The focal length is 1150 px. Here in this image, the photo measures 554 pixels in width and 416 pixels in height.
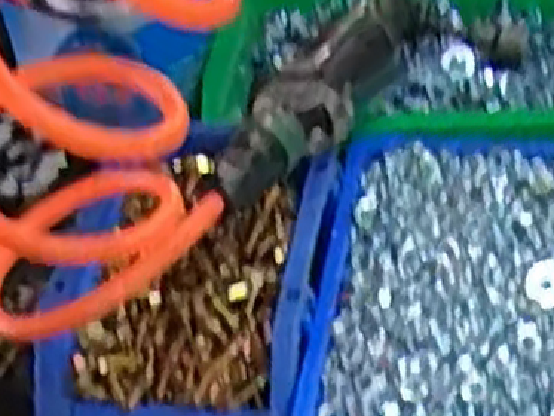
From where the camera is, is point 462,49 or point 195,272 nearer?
point 195,272

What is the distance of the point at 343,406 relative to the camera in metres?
0.454

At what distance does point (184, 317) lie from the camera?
0.508 metres

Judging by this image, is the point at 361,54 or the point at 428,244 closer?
the point at 428,244

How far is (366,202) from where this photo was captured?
536 millimetres

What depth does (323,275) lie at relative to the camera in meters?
0.500

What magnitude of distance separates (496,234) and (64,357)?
19.7cm

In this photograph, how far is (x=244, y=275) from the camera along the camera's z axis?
0.516 metres

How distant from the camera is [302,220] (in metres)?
0.522

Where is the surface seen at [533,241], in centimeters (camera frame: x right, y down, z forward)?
(11.4, 1.5, 50.4)

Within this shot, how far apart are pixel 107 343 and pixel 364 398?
122 mm

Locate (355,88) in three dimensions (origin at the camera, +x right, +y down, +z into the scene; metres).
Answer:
(0.038, -0.057, 0.553)

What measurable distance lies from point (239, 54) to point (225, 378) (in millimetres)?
243

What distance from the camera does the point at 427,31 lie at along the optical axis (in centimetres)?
67.1

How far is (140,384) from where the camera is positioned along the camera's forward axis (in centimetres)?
50.3

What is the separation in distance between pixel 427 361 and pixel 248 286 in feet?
0.308

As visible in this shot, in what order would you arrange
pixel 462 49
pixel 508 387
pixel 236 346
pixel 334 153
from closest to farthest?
1. pixel 508 387
2. pixel 236 346
3. pixel 334 153
4. pixel 462 49

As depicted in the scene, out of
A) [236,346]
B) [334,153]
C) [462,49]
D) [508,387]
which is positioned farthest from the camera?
[462,49]

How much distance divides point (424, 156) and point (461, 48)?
134 millimetres

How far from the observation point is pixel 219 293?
524 mm

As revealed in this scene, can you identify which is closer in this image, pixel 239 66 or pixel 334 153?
pixel 334 153

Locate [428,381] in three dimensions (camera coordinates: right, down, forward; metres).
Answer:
(0.060, 0.068, 0.448)
